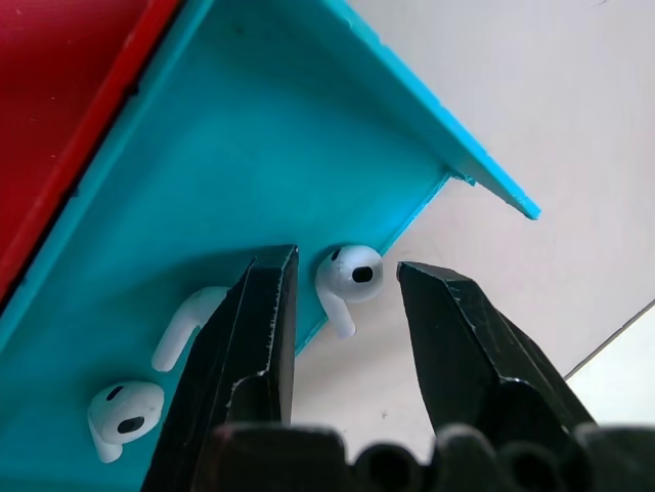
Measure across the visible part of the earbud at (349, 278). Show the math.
Physical span ≈ 2.1 cm
Endpoints: (328, 314), (368, 247)
Span in pixels = √((368 − 328)² + (314 − 247)²) = 78 px
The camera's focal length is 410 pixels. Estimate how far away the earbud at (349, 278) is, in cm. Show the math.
Depth = focal length × physical span ÷ span in pixels = 410 × 2.1 ÷ 78 = 11.0 cm
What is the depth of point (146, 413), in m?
0.103
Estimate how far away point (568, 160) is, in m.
0.117
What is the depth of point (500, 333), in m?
0.069
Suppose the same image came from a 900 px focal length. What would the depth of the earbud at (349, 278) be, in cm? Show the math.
Depth = focal length × physical span ÷ span in pixels = 900 × 2.1 ÷ 78 = 24.2 cm
